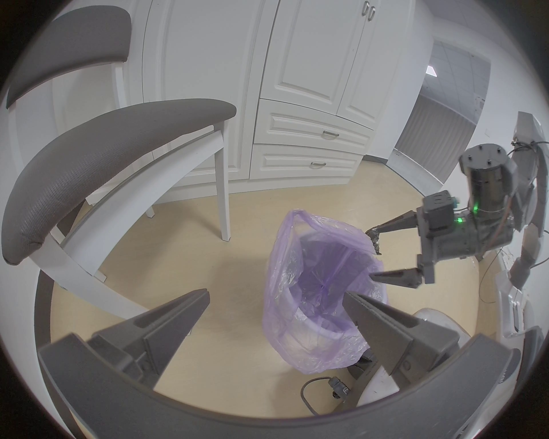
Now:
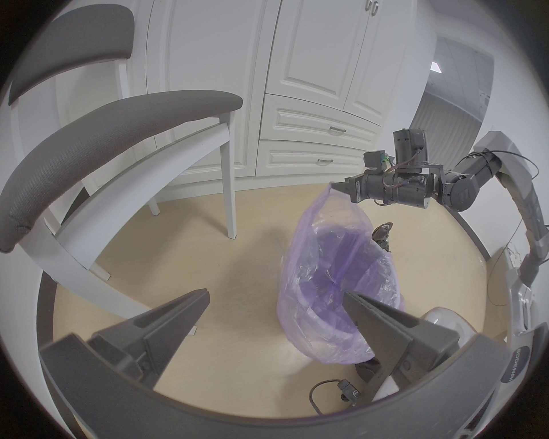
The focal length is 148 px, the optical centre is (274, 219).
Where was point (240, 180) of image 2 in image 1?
[234, 183]
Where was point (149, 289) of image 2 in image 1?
[145, 290]
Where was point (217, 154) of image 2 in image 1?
[211, 159]
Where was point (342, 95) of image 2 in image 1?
[336, 100]
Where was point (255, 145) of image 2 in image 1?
[249, 149]
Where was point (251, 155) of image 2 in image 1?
[245, 158]
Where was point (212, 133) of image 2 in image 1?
[207, 141]
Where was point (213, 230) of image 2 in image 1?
[207, 233]
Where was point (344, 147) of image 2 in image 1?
[337, 151]
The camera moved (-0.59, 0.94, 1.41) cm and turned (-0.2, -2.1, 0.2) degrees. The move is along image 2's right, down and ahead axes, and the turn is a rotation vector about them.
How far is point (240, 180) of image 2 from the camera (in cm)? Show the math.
Same point in image 1: (234, 183)
Lens distortion: small
Without the rotation = (234, 183) rotated by (0.2, 2.1, -0.2) degrees = (240, 183)
Parallax in y = 183 - 180 = 3 px, too small to triangulate
Depth by eye: about 69.3 cm
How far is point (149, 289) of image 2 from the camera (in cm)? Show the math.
Same point in image 1: (145, 290)
Lens distortion: too large to triangulate
Depth by eye: about 34.6 cm
